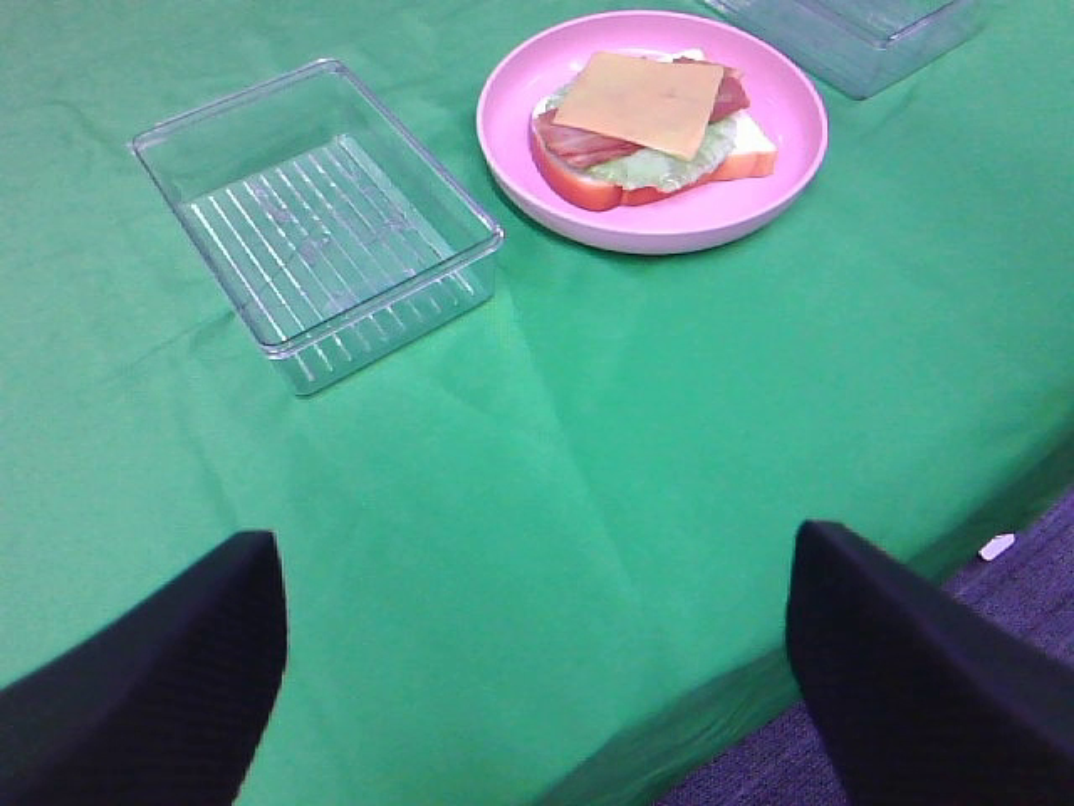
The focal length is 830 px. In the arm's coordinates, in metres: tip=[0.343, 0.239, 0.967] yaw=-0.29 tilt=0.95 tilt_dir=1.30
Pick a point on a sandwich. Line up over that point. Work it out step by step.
Sandwich: at (643, 130)
Where the gripper would land: (534, 795)
Offset right in the picture ≈ 0.065 m
Offset up in the picture ≈ 0.350 m
Picture right, in the arm's axes = (cos(yaw), sin(yaw)) = (cos(-0.29), sin(-0.29)) = (0.958, -0.286)
Picture up, in the arm's axes = (-sin(yaw), cos(yaw)) = (0.286, 0.958)
Move = offset right × picture right + offset up × picture up = 0.065 × (0.958, -0.286) + 0.350 × (0.286, 0.958) = (0.162, 0.317) m
Goal = tip + move = (0.343, 0.239) + (0.162, 0.317) = (0.505, 0.556) m
Distance to move = √(0.162² + 0.317²) = 0.356 m
Lined up already (within 0.02 m)? 0.356 ≥ 0.02, so no
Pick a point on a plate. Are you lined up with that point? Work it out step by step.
Plate: at (707, 217)
Where the gripper would land: (534, 795)
Offset right in the picture ≈ 0.102 m
Offset up in the picture ≈ 0.304 m
Picture right, in the arm's axes = (cos(yaw), sin(yaw)) = (cos(-0.29), sin(-0.29)) = (0.958, -0.286)
Picture up, in the arm's axes = (-sin(yaw), cos(yaw)) = (0.286, 0.958)
Move = offset right × picture right + offset up × picture up = 0.102 × (0.958, -0.286) + 0.304 × (0.286, 0.958) = (0.185, 0.262) m
Goal = tip + move = (0.343, 0.239) + (0.185, 0.262) = (0.528, 0.501) m
Distance to move = √(0.185² + 0.262²) = 0.321 m
Lined up (within 0.02 m)? 0.321 ≥ 0.02, so no
